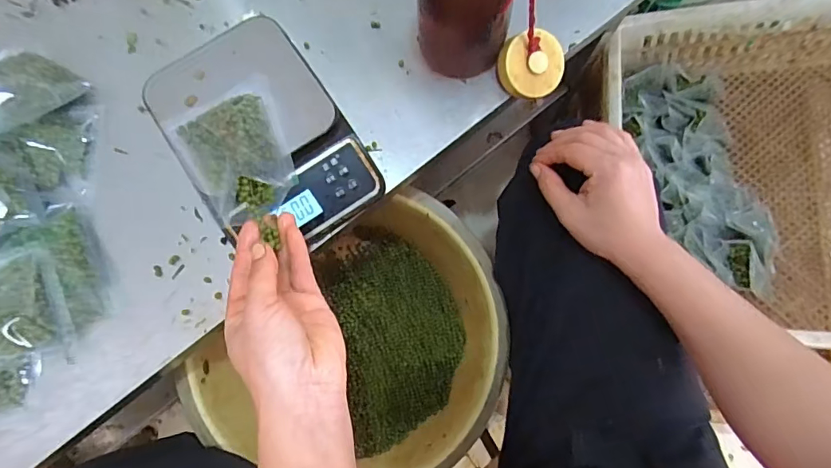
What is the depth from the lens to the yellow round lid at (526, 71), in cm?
48.3
